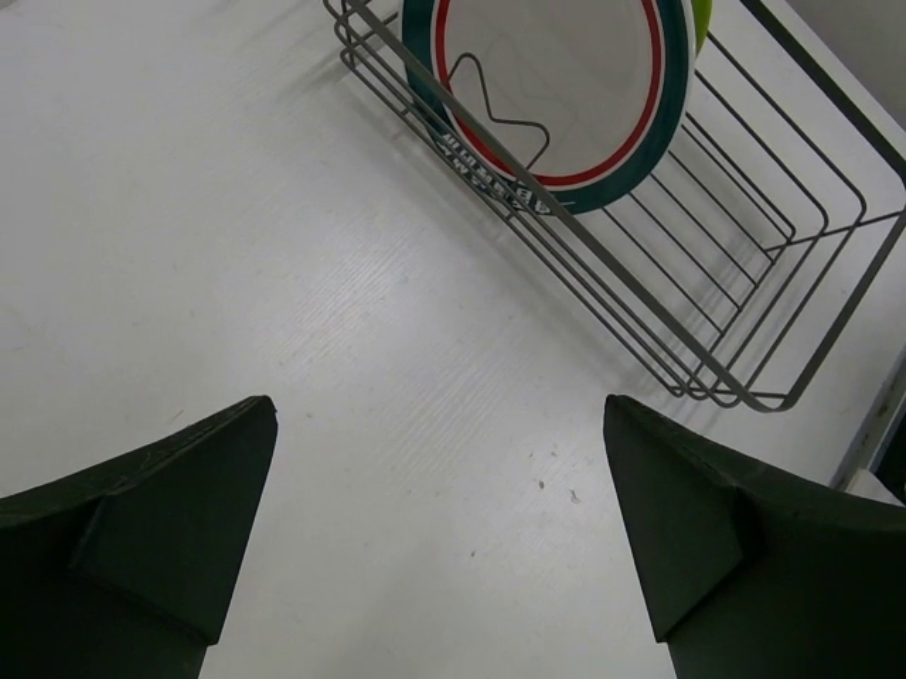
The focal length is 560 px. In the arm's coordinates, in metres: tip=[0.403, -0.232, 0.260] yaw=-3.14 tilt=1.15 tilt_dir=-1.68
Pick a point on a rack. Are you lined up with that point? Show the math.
Rack: pixel (702, 269)
Going straight down, the gripper lands at: (360, 455)
Gap right in the picture ≈ 0.281 m
Gap up in the picture ≈ 0.159 m
Picture right, in the arm's axes = (cos(yaw), sin(yaw)) = (cos(-3.14), sin(-3.14)) = (-1.000, -0.002)
Picture up, in the arm's axes = (-sin(yaw), cos(yaw)) = (0.002, -1.000)
Move = gap right · picture right + gap up · picture up = 0.281 · (-1.000, -0.002) + 0.159 · (0.002, -1.000) = (-0.281, -0.160) m
New position = tip + move = (0.403, -0.232) + (-0.281, -0.160) = (0.122, -0.392) m
Length of the move = √((-0.281)² + (-0.160)²) = 0.323 m
Lined up (within 0.02 m)? 0.323 ≥ 0.02, so no
